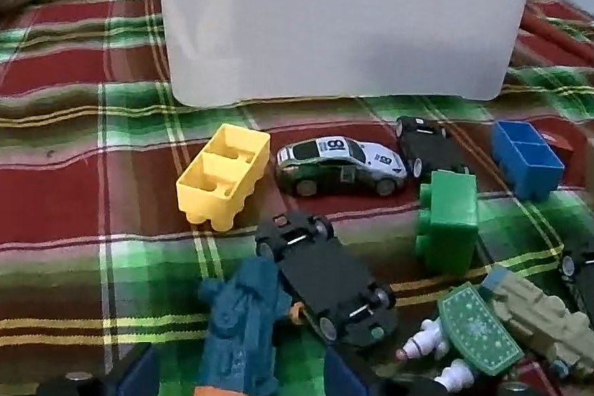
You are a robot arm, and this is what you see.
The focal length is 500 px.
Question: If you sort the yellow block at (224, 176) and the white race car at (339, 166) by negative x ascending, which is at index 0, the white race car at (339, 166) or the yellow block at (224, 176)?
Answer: the white race car

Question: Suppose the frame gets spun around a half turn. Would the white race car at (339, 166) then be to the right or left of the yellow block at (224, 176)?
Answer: left

